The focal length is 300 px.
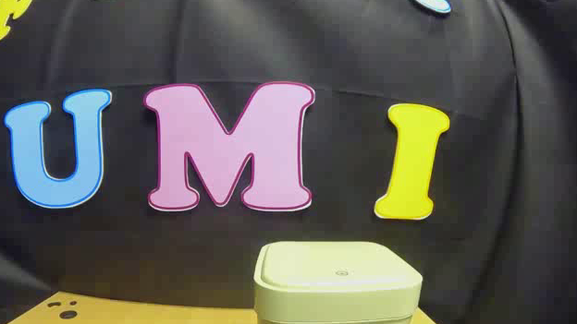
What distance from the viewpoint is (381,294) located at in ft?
0.905

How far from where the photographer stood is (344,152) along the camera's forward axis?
634mm

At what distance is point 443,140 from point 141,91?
684 millimetres

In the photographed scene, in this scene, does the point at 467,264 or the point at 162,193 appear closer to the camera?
the point at 162,193

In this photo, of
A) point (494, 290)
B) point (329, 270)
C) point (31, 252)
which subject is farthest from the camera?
point (494, 290)

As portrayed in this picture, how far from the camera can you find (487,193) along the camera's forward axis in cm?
67.0

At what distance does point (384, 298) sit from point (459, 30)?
0.769 metres

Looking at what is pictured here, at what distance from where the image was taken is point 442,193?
2.178 feet

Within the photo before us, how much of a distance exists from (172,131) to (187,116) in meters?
0.046

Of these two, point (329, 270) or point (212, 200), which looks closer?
point (329, 270)

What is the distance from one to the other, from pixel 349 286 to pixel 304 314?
58 mm

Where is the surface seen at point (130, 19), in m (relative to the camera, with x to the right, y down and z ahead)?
(-0.334, -0.392, 0.537)

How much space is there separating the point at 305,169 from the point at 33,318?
2.826 ft

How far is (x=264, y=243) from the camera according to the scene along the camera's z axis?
64.3 centimetres

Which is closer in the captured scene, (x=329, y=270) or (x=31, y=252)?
(x=329, y=270)

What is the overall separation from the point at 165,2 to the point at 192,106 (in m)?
0.310

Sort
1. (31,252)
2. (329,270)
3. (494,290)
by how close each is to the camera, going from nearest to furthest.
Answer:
(329,270) < (31,252) < (494,290)

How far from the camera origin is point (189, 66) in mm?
577

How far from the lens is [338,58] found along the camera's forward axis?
2.012 feet

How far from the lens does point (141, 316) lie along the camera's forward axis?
23.59 inches

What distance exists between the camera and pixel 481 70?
0.639 metres

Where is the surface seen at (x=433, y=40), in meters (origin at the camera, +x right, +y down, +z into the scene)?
(0.365, -0.367, 0.630)

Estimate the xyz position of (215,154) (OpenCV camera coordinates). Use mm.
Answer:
(-147, -20, 599)
